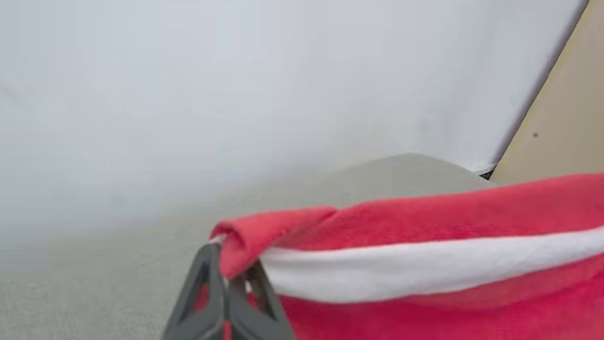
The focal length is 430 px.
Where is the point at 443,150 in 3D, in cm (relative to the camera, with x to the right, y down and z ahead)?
(31.5, -4.2, 105.8)

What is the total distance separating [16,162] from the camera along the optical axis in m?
0.431

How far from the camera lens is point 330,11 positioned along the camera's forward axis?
62.7 centimetres

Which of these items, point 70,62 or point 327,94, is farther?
point 327,94

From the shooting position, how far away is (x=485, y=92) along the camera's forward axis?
1.036 m

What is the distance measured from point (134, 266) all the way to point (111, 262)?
19 millimetres

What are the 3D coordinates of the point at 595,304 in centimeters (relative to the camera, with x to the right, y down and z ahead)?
(14.8, 6.9, 24.1)

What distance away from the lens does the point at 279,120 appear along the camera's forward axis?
67.3 centimetres

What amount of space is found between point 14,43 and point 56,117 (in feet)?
0.298

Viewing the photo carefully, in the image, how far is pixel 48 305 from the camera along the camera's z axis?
27.0 cm

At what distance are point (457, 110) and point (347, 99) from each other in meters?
0.358

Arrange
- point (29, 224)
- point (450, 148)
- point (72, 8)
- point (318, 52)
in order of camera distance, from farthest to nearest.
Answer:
point (450, 148) → point (318, 52) → point (29, 224) → point (72, 8)

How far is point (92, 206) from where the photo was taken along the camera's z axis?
1.727 ft

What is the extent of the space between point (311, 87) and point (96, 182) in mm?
350

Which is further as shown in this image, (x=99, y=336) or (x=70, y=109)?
(x=70, y=109)

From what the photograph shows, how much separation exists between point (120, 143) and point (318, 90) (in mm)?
323

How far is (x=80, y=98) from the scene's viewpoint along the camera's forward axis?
449 millimetres

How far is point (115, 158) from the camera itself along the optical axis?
51.5cm

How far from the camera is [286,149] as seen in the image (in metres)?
0.719

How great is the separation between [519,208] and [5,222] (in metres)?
0.517

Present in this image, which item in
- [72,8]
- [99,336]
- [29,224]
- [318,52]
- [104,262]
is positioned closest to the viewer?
[99,336]

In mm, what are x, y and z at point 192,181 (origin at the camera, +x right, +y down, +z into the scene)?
(-162, 18, 621)
